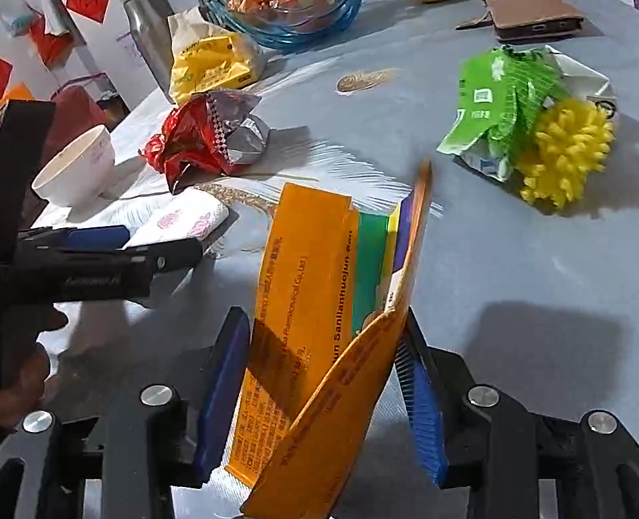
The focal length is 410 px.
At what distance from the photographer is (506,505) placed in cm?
5.5

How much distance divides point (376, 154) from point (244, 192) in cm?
10.3

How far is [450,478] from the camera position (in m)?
0.071

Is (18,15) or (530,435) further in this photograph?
(18,15)

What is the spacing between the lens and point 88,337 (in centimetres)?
25.7

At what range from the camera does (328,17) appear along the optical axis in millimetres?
487

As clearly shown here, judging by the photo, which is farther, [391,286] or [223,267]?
[223,267]

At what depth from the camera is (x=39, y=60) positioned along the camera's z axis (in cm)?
223.9

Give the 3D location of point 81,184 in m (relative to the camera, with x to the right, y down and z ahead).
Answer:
(-0.275, -0.080, 0.415)

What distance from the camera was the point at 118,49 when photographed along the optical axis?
2.218 m

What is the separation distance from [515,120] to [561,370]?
0.339 feet

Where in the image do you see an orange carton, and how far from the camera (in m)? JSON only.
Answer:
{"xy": [320, 348], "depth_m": 0.124}

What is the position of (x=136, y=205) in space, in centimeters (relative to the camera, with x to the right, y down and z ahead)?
(-17.9, -4.9, 37.1)

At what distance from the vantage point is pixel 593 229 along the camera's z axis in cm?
15.6

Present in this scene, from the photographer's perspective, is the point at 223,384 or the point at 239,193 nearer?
the point at 223,384

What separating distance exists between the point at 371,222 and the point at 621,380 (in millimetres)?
107

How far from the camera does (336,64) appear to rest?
1.391 ft
